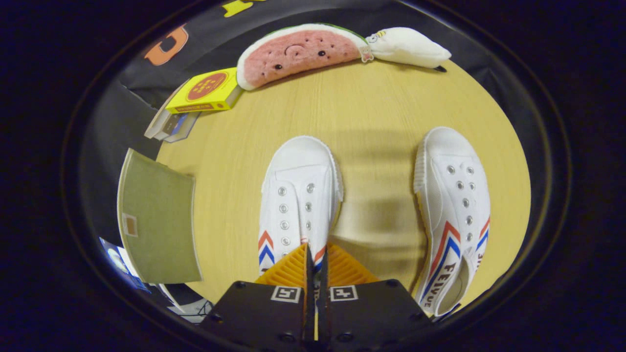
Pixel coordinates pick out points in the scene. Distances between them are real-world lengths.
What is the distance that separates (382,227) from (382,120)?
0.159m

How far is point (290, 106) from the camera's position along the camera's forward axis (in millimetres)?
249

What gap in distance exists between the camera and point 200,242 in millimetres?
223

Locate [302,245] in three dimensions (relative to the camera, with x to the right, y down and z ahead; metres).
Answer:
(-0.013, 0.066, 0.125)

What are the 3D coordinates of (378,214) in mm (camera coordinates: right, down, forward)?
(65, 43, 157)

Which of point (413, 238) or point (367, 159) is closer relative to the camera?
point (413, 238)

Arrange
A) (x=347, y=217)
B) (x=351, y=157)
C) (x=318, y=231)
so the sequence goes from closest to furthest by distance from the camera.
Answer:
(x=318, y=231) < (x=347, y=217) < (x=351, y=157)

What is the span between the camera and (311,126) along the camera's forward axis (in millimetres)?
220

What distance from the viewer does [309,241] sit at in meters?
0.126

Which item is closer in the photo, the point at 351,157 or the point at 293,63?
the point at 351,157

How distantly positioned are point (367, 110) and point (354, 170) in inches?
4.35

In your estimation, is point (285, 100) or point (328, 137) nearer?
point (328, 137)

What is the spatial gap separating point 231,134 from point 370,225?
1.013ft

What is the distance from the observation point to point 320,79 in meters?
0.256

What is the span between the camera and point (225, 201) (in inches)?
8.92

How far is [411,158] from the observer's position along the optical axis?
164 mm

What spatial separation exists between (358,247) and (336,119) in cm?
19.5

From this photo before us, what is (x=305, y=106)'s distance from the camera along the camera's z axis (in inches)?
9.39

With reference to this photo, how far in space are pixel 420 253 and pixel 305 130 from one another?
0.785ft

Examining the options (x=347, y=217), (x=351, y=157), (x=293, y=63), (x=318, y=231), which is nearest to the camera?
(x=318, y=231)

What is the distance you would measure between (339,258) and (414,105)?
0.252 meters

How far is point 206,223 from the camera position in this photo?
22.9cm

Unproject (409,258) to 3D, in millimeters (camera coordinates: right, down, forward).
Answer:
(100, 100, 128)
